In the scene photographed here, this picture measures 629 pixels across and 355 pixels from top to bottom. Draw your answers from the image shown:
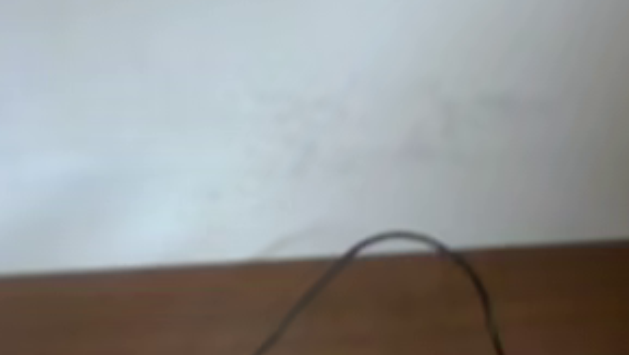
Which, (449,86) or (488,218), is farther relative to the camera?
(488,218)

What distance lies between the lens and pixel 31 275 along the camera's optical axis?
0.762 m

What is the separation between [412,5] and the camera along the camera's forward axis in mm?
566

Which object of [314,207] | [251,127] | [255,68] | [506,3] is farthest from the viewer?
[314,207]

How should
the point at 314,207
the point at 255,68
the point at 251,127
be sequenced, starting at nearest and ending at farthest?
the point at 255,68, the point at 251,127, the point at 314,207

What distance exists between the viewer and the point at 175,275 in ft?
2.455

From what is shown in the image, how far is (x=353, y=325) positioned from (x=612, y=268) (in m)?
0.278

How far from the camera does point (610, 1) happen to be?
56.3 cm

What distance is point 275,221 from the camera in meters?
0.718

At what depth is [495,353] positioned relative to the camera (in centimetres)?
64.9

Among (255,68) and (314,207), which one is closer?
(255,68)

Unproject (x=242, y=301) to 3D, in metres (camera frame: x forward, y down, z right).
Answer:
(0.717, 0.124, -0.070)

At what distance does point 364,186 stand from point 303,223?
0.077 m

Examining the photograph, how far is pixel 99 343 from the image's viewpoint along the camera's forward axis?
689 millimetres

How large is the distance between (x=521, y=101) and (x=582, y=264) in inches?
8.16

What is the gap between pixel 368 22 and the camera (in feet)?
1.889

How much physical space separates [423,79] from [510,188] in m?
0.163

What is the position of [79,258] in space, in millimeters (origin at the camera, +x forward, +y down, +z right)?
(747, 83, -241)

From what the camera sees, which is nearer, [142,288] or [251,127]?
[251,127]

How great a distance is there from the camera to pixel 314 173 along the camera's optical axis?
2.233 ft

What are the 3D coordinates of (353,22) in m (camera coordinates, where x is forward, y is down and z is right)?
(0.576, -0.127, 0.033)

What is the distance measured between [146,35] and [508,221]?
0.399 meters

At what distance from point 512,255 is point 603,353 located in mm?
140
